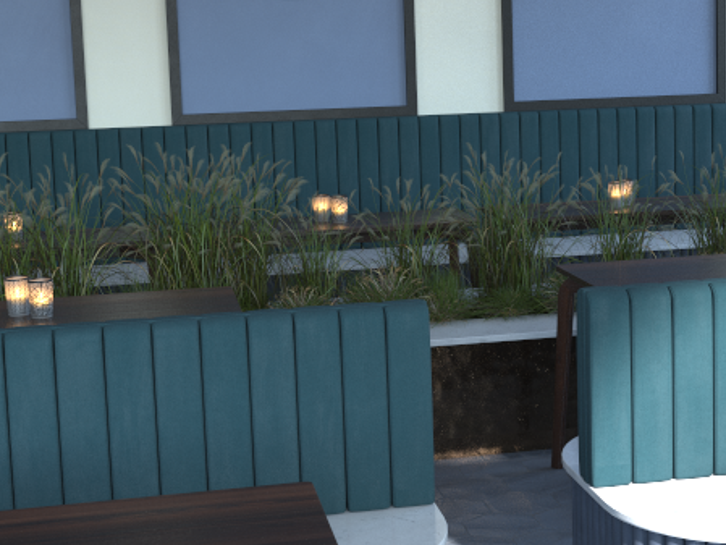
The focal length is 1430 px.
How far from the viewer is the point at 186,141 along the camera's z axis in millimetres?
7465

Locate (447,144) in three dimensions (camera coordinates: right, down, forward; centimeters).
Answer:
(45, -69, 768)

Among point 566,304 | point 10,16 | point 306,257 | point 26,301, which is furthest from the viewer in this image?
point 10,16

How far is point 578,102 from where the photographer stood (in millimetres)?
7809

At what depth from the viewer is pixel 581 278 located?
4.83 m

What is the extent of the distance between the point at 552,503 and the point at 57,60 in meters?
3.81

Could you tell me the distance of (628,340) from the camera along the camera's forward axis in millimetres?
3554

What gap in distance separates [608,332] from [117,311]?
1733 mm

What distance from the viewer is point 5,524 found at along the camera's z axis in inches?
103

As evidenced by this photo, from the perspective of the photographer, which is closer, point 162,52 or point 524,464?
point 524,464

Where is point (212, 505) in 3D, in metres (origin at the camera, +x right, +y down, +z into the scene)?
(-0.27, 0.43, 2.67)

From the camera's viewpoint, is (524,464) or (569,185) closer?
(524,464)

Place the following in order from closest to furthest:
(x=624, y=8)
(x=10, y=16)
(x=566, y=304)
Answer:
(x=566, y=304), (x=10, y=16), (x=624, y=8)

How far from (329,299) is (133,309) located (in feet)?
3.92

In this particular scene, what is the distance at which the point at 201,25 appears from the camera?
745 centimetres

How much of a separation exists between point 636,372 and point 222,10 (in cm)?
444

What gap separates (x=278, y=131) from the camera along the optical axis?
24.7 ft

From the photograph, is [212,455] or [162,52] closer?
[212,455]

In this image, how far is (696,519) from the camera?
335 centimetres

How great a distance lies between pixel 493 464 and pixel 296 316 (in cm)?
210

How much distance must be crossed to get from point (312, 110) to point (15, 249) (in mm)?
2403

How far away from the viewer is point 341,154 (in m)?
7.59

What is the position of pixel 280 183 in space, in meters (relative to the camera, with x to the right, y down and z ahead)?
(-0.43, -0.47, 7.57)
